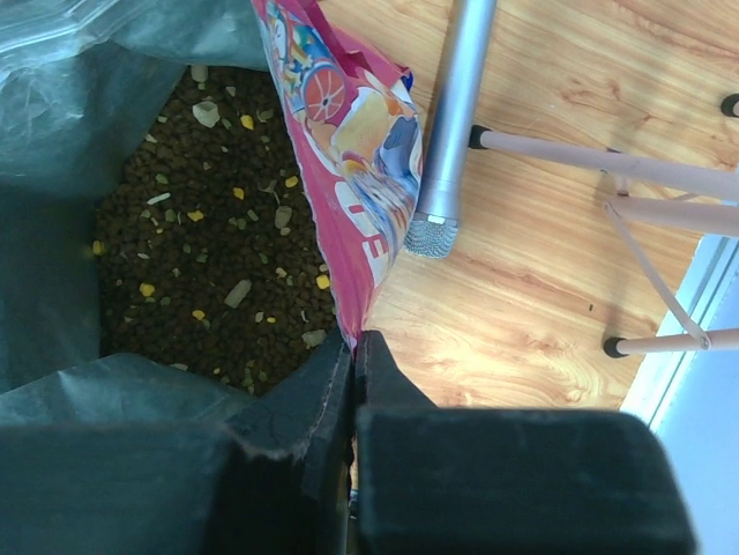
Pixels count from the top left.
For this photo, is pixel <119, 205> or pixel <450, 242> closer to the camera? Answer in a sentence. For pixel <119, 205> versus pixel <450, 242>, closer to the camera is pixel <119, 205>.
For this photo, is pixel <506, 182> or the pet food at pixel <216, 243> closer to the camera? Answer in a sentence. For pixel <506, 182> versus the pet food at pixel <216, 243>, closer to the camera is the pet food at pixel <216, 243>.
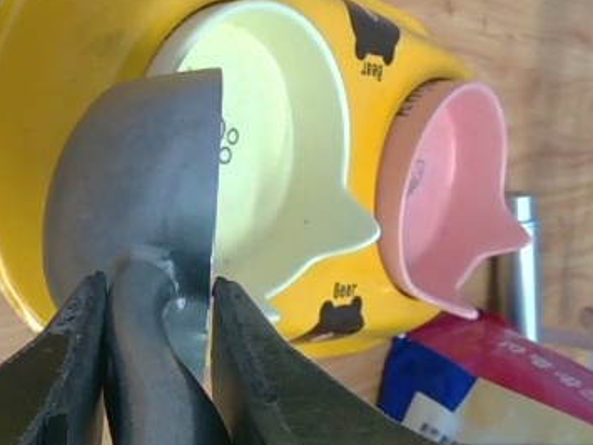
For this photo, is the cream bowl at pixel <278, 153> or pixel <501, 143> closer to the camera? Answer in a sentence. For the cream bowl at pixel <278, 153> versus pixel <501, 143>, closer to the camera is the cream bowl at pixel <278, 153>.
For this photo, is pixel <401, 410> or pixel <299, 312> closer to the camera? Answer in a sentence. For pixel <401, 410> versus pixel <299, 312>, closer to the camera is pixel <299, 312>.
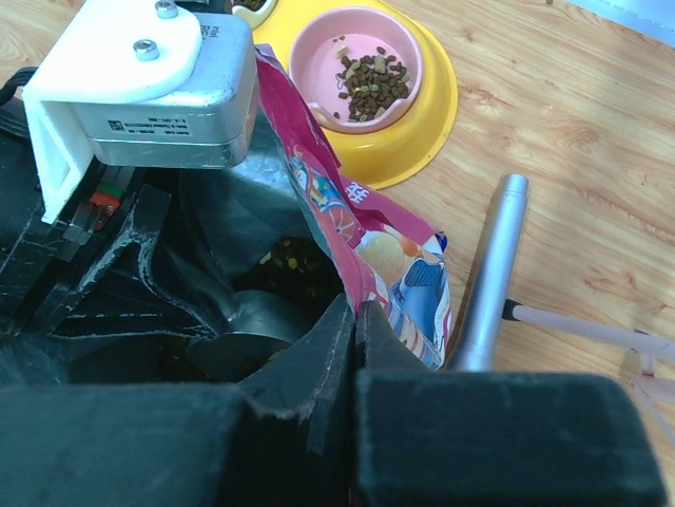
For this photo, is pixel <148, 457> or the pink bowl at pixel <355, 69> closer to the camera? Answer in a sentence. For pixel <148, 457> versus the pink bowl at pixel <355, 69>, closer to the camera is pixel <148, 457>.
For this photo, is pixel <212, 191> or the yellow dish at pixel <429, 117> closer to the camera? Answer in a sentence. For pixel <212, 191> versus the yellow dish at pixel <429, 117>, closer to the camera is pixel <212, 191>.
